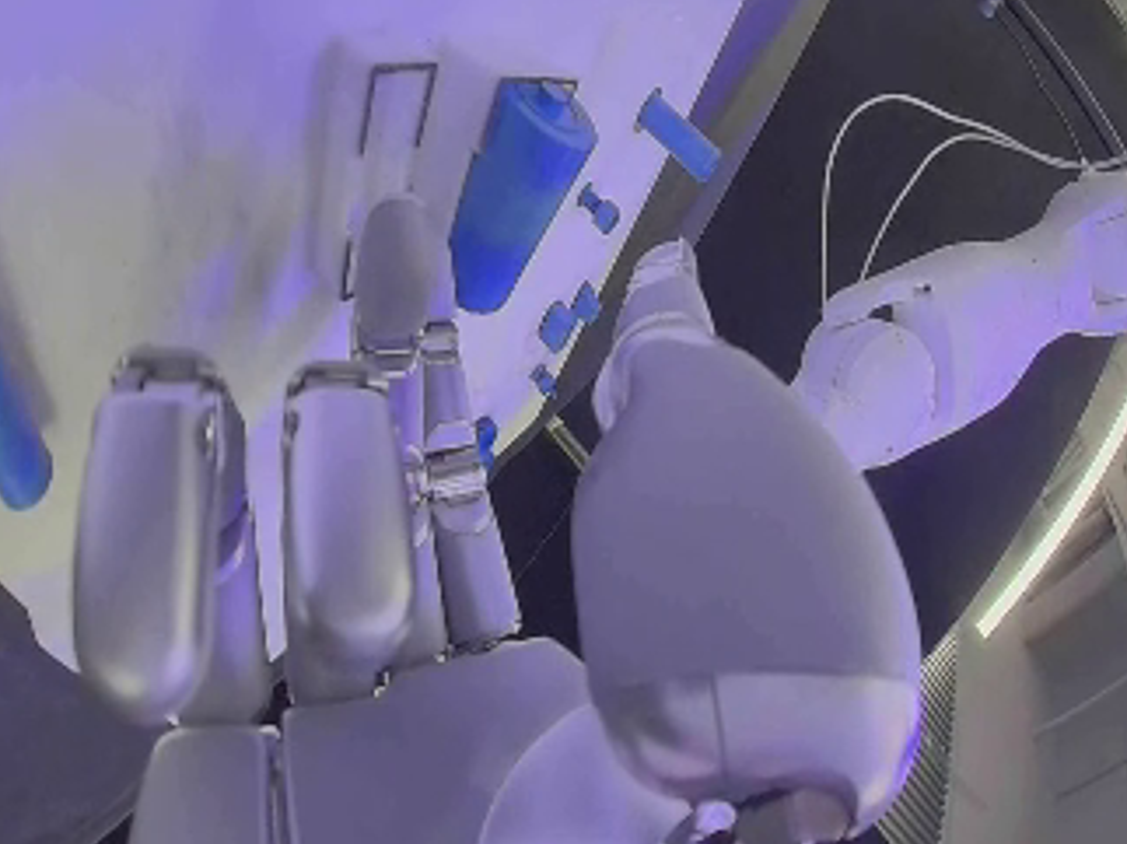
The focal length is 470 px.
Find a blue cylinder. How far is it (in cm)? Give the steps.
Pixel: (512, 187)
Opposite edges: (465, 176), (557, 210)
Span in the image = √((557 − 465)² + (210 − 176)²) = 98 px
Actual span ≈ 3.0 cm
Distance = focal length × actual span ÷ span in the image = 470 × 3.0 ÷ 98 = 14.4 cm
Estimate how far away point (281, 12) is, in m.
0.077
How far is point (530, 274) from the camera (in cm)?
24.7
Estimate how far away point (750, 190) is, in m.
0.681
